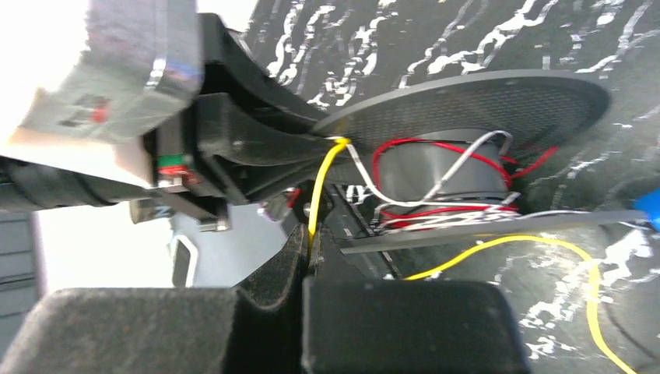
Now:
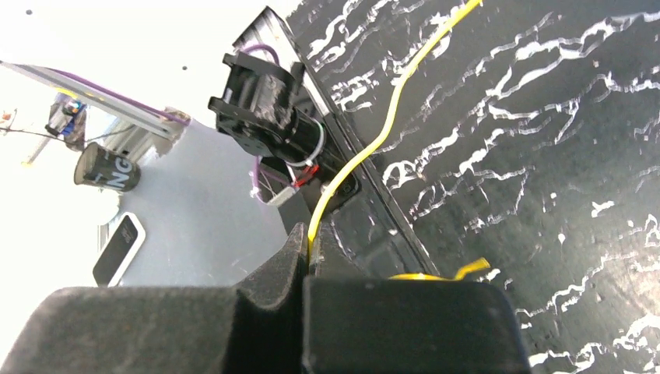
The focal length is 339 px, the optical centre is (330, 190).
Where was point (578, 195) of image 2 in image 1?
hidden
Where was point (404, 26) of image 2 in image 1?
[336, 43]
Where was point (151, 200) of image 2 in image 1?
[192, 222]
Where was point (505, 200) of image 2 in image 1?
hidden
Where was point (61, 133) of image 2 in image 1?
hidden
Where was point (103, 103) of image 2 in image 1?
hidden
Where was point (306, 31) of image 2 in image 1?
[260, 53]
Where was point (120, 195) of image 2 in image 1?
[169, 220]
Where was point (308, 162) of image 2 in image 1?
[290, 189]
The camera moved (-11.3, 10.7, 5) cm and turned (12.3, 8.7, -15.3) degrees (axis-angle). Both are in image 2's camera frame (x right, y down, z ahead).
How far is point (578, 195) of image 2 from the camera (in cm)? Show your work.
Match in image 1: hidden, so can't triangulate
Depth ≈ 26.1 cm
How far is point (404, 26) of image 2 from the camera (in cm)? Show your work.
Match in image 1: (336, 43)
Lens distortion: small
With the camera's turn undone = (336, 43) rotated by (-12.3, -8.7, 15.3) degrees = (313, 122)
Parallax in y = 122 - 26 = 96 px
Pixels from centre = 122 - 190 = -68 px
Depth = (focal length * move down - pixels from centre * move ahead) / parallax = (339 * 10.7 - (-68) * 5) / 96 = (3627.3 - (-340)) / 96 = 3967.3 / 96 = 41.3 cm
